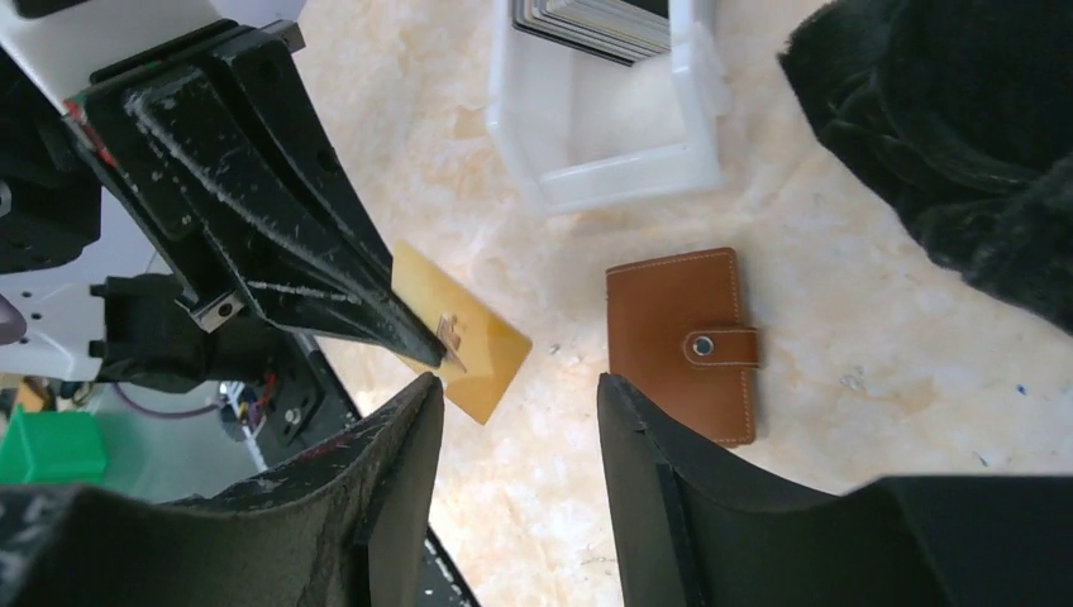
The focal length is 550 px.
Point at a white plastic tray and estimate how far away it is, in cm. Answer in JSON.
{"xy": [601, 125], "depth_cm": 36.5}
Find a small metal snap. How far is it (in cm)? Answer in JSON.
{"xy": [702, 344], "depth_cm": 28.5}
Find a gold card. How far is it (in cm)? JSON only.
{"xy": [486, 344], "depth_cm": 18.9}
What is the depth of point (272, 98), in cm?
17.6
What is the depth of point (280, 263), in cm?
20.8
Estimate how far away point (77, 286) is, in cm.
40.0
